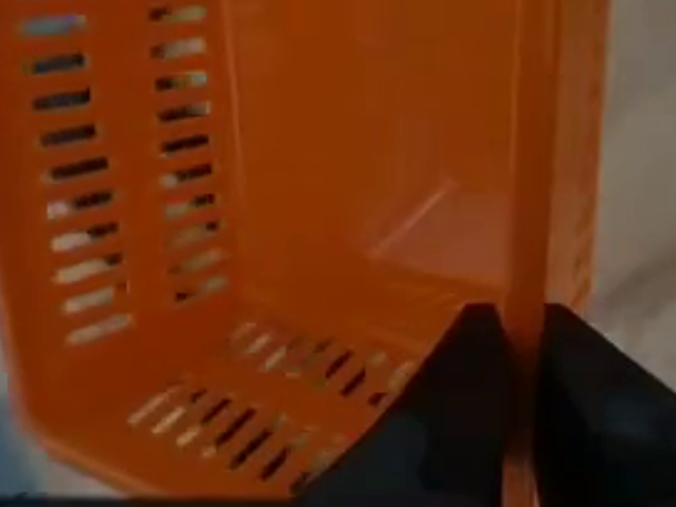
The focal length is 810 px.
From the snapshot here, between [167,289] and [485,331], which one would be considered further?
[167,289]

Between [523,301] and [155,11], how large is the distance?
130 mm

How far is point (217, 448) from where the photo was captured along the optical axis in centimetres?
17.7

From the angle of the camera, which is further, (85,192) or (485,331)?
(85,192)

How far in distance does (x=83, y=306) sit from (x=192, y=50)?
0.06 metres

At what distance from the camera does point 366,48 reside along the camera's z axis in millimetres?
184

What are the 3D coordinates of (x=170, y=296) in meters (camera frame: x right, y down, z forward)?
(-0.039, 0.010, 0.202)

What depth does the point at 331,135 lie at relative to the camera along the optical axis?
0.638ft

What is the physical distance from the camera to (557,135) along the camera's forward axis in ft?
0.30

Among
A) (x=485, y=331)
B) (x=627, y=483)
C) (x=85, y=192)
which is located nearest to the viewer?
(x=627, y=483)

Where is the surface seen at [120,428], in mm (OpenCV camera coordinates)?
(-47, 38, 187)

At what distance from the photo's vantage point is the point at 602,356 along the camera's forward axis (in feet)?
0.28

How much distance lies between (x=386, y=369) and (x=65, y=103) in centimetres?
9.2

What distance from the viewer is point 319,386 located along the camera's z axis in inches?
7.52

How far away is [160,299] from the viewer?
201mm

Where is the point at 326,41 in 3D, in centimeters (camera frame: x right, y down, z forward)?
(-0.2, -5.0, 18.8)

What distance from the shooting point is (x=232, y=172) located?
20.8cm

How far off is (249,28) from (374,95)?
3.6cm

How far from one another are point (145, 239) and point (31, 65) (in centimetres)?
4.6

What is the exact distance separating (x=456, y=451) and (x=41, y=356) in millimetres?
138

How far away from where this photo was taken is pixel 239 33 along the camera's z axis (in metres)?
0.20

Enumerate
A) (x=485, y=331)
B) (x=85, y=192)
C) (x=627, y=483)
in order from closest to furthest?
(x=627, y=483), (x=485, y=331), (x=85, y=192)
